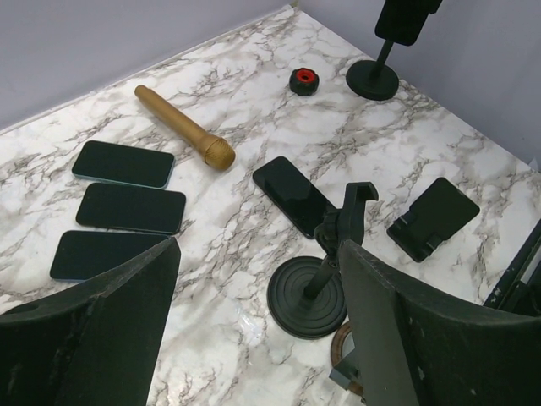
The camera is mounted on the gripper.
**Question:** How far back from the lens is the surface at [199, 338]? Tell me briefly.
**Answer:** Approximately 41.4 centimeters.

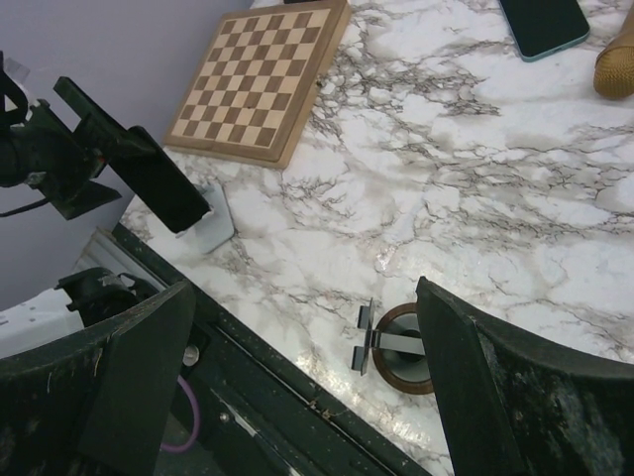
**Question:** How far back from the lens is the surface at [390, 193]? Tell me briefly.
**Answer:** Approximately 48.4 centimeters.

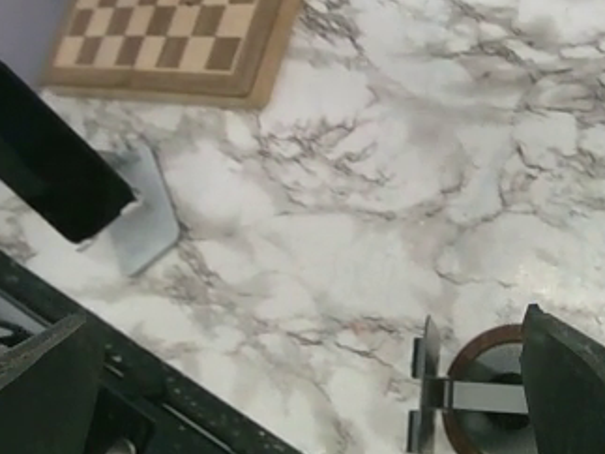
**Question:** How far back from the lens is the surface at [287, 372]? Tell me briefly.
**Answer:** Approximately 52.0 centimeters.

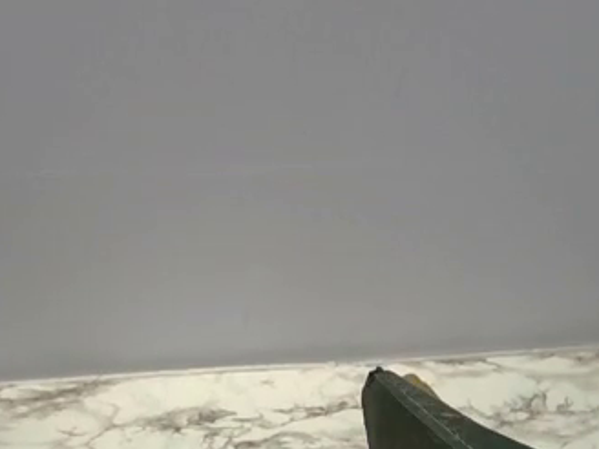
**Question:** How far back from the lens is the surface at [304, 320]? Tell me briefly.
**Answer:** Approximately 81.9 centimeters.

